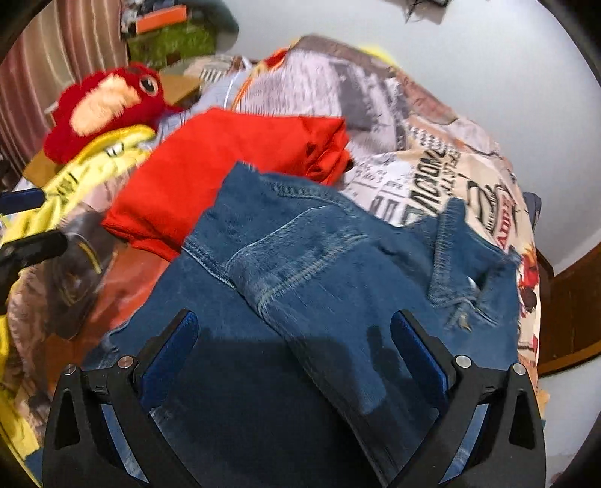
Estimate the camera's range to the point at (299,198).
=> The point at (299,198) sits 19.3 cm from the camera.
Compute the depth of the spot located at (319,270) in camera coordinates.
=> In camera coordinates, the spot located at (319,270) has a depth of 15.3 cm.
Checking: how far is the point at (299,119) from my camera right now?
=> The point at (299,119) is at a depth of 24.3 cm.
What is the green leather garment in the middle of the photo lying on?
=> It's blue denim, lying on printed fabric.
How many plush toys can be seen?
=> Just one.
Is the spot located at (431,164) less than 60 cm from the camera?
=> Yes.
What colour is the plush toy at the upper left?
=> The plush toy is mostly red.
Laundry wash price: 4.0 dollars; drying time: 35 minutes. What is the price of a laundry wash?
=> A laundry wash costs 4.0 dollars.
